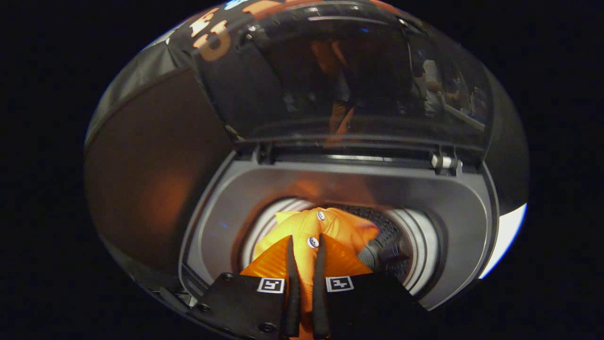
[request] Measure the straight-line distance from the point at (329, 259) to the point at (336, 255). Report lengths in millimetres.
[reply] It's about 7 millimetres.
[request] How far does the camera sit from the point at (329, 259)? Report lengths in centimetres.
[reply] Roughly 9.4 centimetres from the viewpoint.
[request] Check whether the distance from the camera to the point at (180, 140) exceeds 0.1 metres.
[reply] Yes
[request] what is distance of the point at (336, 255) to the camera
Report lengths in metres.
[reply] The camera is 0.097 metres from the point at (336, 255).
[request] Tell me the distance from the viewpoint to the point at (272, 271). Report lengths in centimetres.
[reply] It's 7.8 centimetres away.
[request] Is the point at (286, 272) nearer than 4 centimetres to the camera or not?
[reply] No
